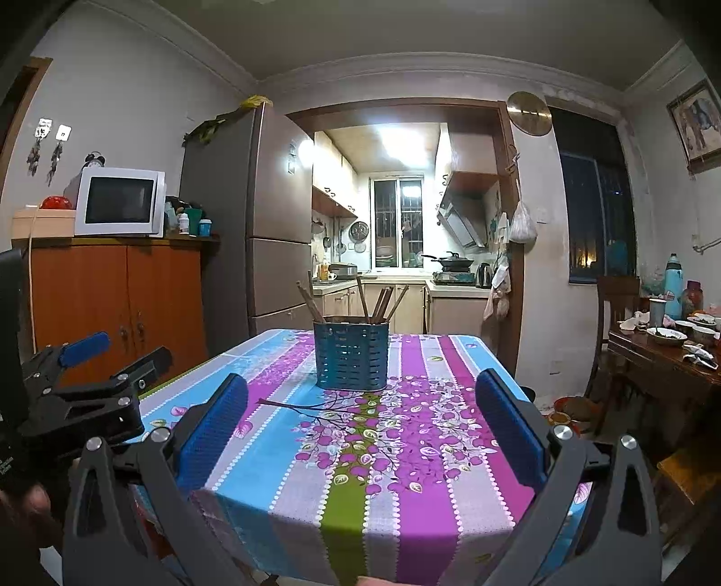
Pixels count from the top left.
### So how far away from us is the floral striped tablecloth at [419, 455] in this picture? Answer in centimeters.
Roughly 32.5 centimeters

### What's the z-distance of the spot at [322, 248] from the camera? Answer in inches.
Roughly 135.8 inches

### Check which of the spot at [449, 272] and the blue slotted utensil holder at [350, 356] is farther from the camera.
The spot at [449, 272]

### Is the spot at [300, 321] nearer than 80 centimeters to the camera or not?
No

